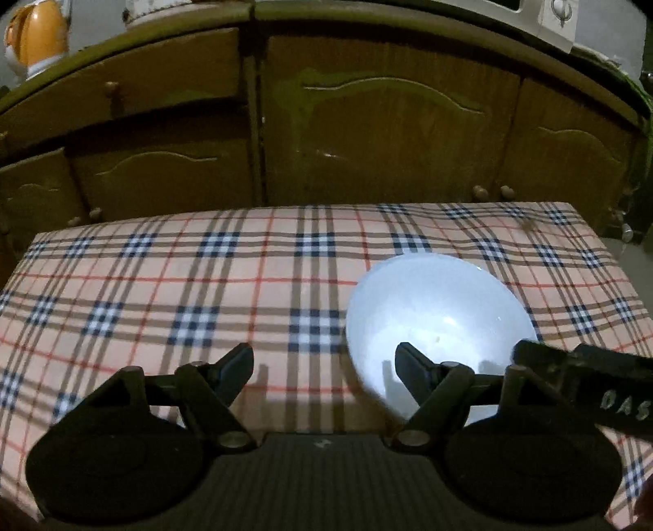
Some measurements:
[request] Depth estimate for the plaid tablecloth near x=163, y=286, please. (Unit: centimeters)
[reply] Roughly 26.2cm from the viewpoint.
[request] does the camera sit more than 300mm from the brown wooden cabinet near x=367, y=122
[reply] Yes.
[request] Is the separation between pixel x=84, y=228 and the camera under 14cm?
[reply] No.
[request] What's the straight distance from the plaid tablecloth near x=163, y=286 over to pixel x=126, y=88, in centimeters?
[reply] Best guess: 31.6cm.
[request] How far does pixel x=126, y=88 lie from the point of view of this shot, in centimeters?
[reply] The camera is 30.6cm from pixel x=126, y=88.
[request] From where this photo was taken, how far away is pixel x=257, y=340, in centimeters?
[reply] Depth: 23.1cm.
